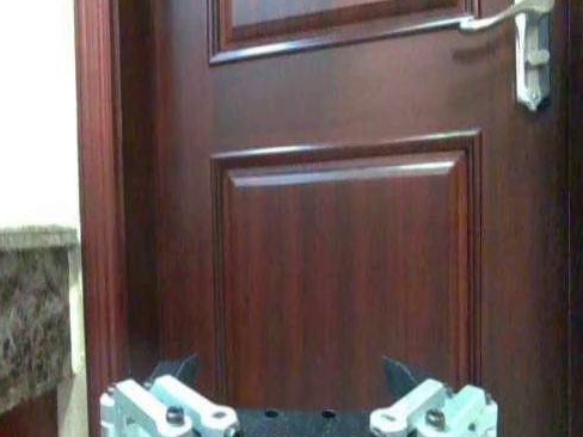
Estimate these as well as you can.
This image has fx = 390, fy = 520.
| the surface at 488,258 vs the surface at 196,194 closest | surface at 488,258 |
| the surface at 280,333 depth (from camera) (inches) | 27.0 |
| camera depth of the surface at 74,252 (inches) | 25.1 |
